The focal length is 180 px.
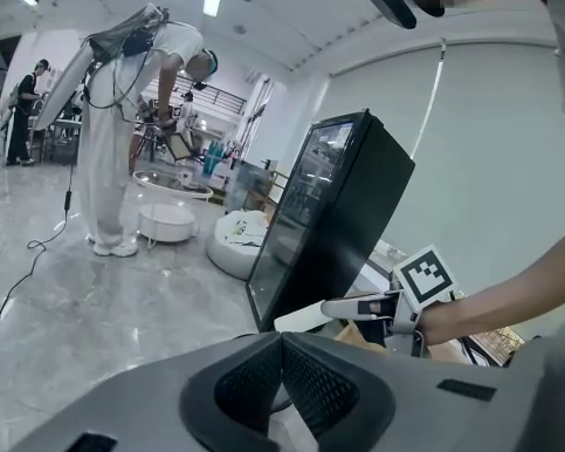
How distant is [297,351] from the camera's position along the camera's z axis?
8.2 centimetres

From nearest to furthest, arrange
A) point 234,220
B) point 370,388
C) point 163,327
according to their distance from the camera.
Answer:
point 370,388
point 163,327
point 234,220

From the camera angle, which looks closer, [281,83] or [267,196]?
[267,196]

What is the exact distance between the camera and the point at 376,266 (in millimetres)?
1288

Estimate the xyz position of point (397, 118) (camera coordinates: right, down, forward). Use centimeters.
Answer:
(96.2, -93.1, 125.9)

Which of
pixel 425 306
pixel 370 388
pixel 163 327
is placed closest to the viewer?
pixel 370 388

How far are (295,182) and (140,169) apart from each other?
10.440 ft

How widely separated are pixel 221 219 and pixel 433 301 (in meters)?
1.62

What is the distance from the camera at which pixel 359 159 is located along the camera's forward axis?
0.58 metres

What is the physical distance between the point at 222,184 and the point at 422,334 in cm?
354.3

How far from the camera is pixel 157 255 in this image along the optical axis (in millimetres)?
1019

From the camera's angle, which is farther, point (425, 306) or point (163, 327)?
point (163, 327)

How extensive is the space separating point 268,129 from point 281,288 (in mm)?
3554

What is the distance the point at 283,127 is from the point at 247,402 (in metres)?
3.27

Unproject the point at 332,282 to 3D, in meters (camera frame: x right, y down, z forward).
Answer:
(0.234, 0.260, 0.775)

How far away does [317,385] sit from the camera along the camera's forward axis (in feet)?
0.22

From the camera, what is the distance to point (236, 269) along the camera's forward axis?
1124 millimetres

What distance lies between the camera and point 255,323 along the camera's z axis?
0.83 m

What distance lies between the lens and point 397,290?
0.644 feet

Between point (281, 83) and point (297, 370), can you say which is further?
point (281, 83)

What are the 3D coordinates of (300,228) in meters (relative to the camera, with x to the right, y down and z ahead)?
(0.070, 0.011, 0.705)

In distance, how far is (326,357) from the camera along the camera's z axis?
0.07 m

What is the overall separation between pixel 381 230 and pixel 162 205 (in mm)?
1575
